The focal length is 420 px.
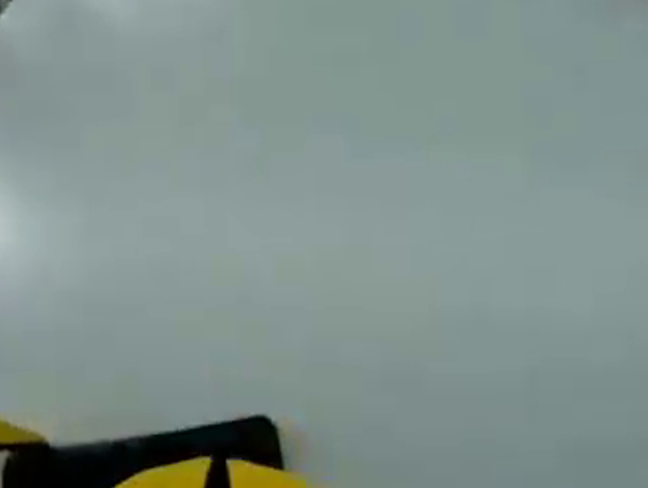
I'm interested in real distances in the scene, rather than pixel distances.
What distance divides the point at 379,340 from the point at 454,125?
0.341ft

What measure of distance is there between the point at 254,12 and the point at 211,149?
132mm

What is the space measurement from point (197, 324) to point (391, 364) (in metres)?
0.085

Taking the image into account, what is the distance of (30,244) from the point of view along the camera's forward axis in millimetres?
232

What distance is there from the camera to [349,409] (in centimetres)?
14.4

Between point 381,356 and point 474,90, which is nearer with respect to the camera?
point 381,356

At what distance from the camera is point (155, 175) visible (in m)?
0.224

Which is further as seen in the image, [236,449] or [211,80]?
[211,80]

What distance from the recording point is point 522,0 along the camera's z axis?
0.212 m

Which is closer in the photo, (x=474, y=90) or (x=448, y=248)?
(x=448, y=248)

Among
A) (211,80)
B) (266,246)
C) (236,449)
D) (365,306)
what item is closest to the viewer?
(236,449)

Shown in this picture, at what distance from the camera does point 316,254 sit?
0.175m

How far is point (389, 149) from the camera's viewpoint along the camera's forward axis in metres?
0.189

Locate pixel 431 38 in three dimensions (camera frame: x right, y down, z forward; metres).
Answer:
(0.067, -0.115, 0.215)

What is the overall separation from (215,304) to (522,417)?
0.134 m

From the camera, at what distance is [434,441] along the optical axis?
132 mm

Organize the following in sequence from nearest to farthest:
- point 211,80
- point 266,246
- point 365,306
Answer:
point 365,306 < point 266,246 < point 211,80

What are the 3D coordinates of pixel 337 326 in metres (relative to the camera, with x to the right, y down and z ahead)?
(0.006, 0.031, 0.160)

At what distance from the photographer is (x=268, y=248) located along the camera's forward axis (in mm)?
183

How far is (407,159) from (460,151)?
0.025m

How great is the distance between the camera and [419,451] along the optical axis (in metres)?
0.132

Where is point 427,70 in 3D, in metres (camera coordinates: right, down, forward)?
(0.059, -0.090, 0.205)

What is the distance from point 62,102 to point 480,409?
0.383 m
